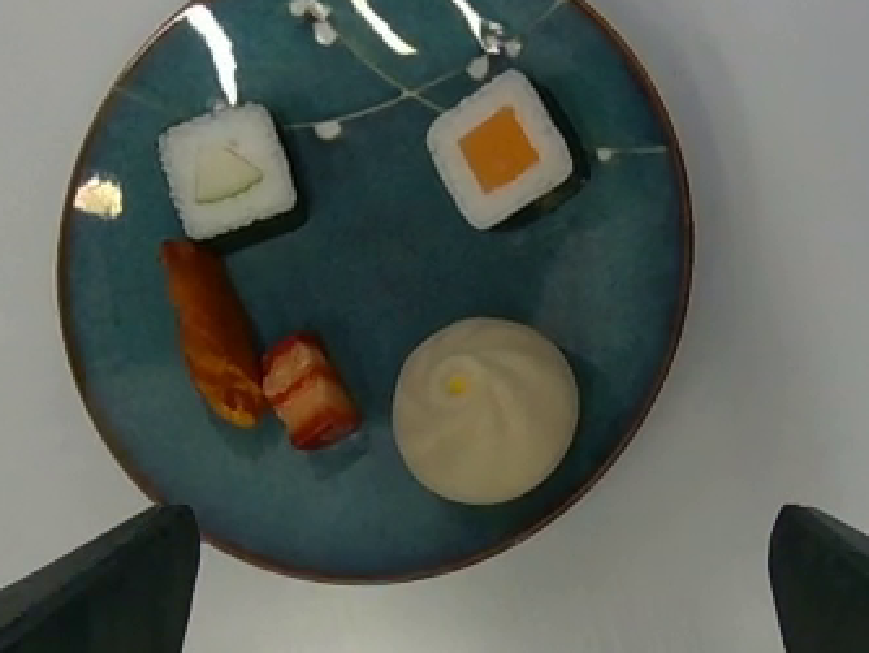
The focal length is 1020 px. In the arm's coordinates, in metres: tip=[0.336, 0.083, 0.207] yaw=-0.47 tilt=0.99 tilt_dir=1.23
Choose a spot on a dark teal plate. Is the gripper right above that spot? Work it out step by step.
Dark teal plate: pixel (386, 264)
Going straight down, the gripper lands at: (606, 517)
Gap right in the picture ≈ -0.072 m
Gap up in the picture ≈ 0.087 m
Picture right, in the arm's axes = (cos(yaw), sin(yaw)) = (cos(-0.47), sin(-0.47)) = (0.892, -0.453)
Picture up, in the arm's axes = (-sin(yaw), cos(yaw)) = (0.453, 0.892)
Move = gap right × picture right + gap up × picture up = -0.072 × (0.892, -0.453) + 0.087 × (0.453, 0.892) = (-0.025, 0.110) m
Goal = tip + move = (0.336, 0.083) + (-0.025, 0.110) = (0.311, 0.193) m
Length of the move = √((-0.025)² + 0.110²) = 0.113 m
Lined up (within 0.02 m)? 0.113 ≥ 0.02, so no
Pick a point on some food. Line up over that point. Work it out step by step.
Food: pixel (485, 394)
Going straight down, the gripper lands at: (606, 517)
Gap right in the picture ≈ -0.030 m
Gap up in the picture ≈ 0.036 m
Picture right, in the arm's axes = (cos(yaw), sin(yaw)) = (cos(-0.47), sin(-0.47)) = (0.892, -0.453)
Picture up, in the arm's axes = (-sin(yaw), cos(yaw)) = (0.453, 0.892)
Move = gap right × picture right + gap up × picture up = -0.030 × (0.892, -0.453) + 0.036 × (0.453, 0.892) = (-0.010, 0.046) m
Goal = tip + move = (0.336, 0.083) + (-0.010, 0.046) = (0.326, 0.129) m
Length of the move = √((-0.010)² + 0.046²) = 0.047 m
Already lined up (within 0.02 m)? 0.047 ≥ 0.02, so no
